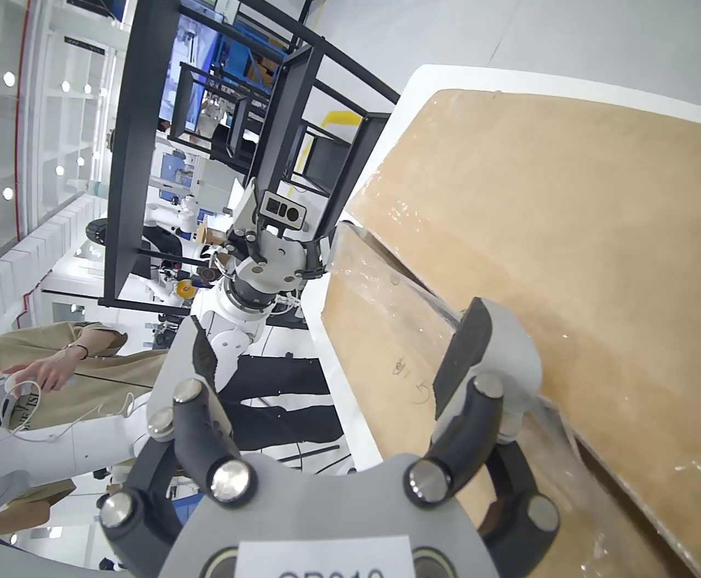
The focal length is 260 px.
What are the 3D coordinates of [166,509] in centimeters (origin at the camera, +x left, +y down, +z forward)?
(4.7, 5.8, 6.6)

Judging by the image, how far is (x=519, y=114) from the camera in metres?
0.150

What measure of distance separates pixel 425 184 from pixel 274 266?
0.174 meters

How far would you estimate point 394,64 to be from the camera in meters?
1.512

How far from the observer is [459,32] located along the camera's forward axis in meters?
1.164

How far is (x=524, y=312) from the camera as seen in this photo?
12.4cm

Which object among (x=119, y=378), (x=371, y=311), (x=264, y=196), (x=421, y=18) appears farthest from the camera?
(x=421, y=18)

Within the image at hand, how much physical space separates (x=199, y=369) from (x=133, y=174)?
74.5cm

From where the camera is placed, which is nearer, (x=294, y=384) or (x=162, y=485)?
(x=162, y=485)

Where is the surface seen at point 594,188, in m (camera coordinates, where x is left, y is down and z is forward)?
(-0.114, -0.046, 0.114)

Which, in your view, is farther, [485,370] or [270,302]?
[270,302]

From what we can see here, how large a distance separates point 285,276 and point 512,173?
227mm

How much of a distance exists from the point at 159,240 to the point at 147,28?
3.376 ft

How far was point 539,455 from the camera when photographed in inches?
4.10

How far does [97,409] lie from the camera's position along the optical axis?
23.69 inches

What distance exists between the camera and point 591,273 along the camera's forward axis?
0.109 metres

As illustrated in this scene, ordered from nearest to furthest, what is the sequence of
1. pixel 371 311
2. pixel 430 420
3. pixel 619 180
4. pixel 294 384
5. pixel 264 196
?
pixel 619 180 → pixel 430 420 → pixel 371 311 → pixel 264 196 → pixel 294 384

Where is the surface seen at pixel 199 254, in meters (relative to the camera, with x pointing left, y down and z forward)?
(0.775, -0.181, 1.391)

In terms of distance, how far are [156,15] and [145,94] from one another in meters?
0.156

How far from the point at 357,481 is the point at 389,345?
6.24 inches

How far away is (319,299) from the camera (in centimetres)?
60.3

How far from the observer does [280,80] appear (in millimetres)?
778

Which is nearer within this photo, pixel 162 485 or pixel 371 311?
pixel 162 485
